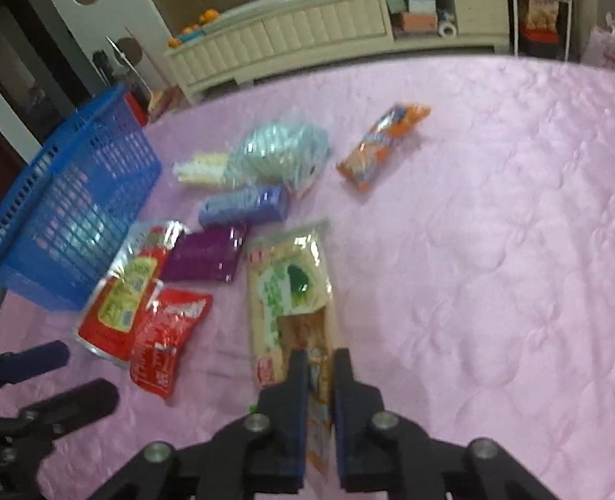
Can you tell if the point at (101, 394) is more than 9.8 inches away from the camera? No
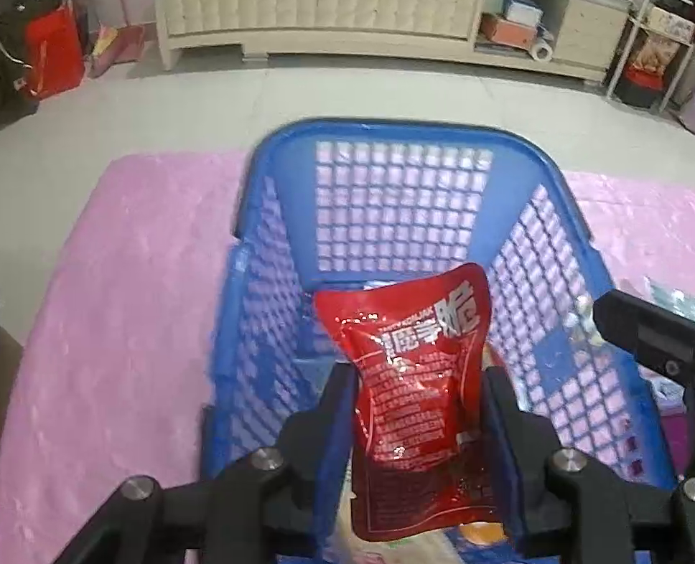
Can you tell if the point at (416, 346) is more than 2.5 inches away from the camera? Yes
